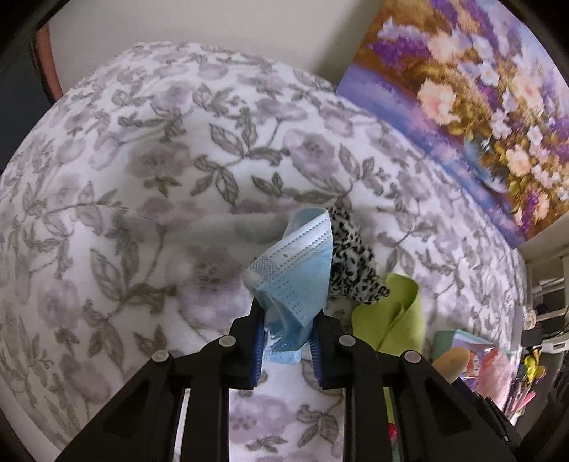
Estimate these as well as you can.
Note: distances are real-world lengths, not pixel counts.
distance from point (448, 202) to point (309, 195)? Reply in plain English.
Going straight from point (448, 202) to point (309, 195) covers 25.8 cm.
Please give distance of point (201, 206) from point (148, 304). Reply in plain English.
The distance separating point (201, 206) and point (148, 304) is roughly 9.8 cm.
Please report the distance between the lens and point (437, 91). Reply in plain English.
Measured from the camera, point (437, 91) is 21.4 cm away.
